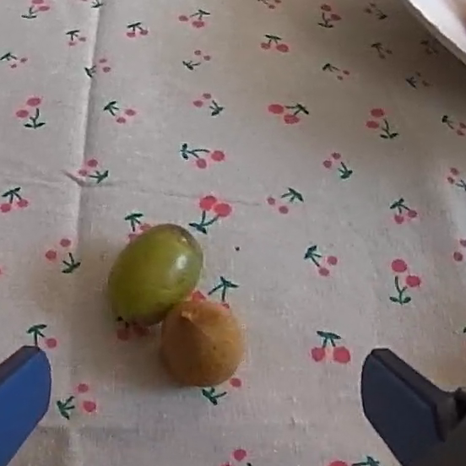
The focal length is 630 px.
Operator: wondering how long the green fruit located at [157, 268] is
Measure in cm.
Robot: ~3.5 cm
Operator: Looking at the green fruit located at [157, 268], how wide is it in cm?
Robot: ~2.5 cm
Operator: What's the actual width across the brown fruit located at [199, 333] in cm?
Robot: ~2.5 cm
Operator: So how far away from us is the green fruit located at [157, 268] in this picture in cm?
Robot: ~19.7 cm
